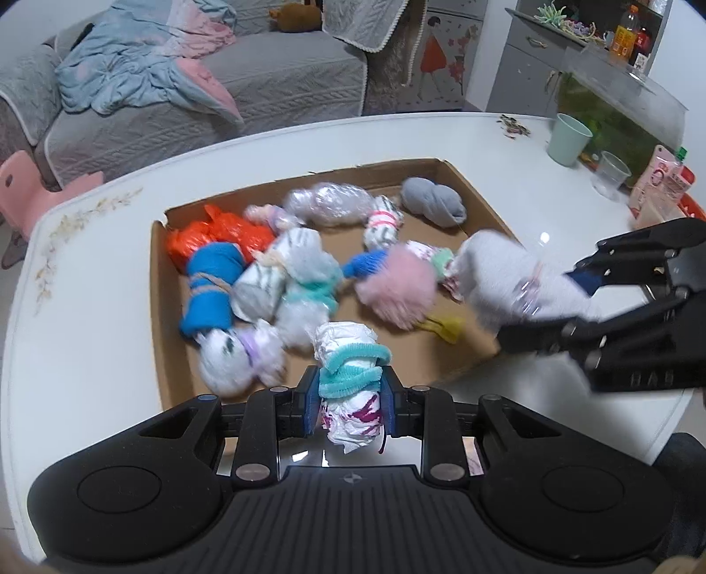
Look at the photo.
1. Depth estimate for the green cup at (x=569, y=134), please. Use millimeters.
436 millimeters.
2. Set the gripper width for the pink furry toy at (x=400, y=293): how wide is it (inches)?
2.0 inches.
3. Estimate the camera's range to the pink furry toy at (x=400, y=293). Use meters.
0.247 meters.
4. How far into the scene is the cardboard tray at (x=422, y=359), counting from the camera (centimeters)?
26.6 centimeters.
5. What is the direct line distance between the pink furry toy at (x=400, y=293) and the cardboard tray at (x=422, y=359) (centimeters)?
6.1 centimeters.
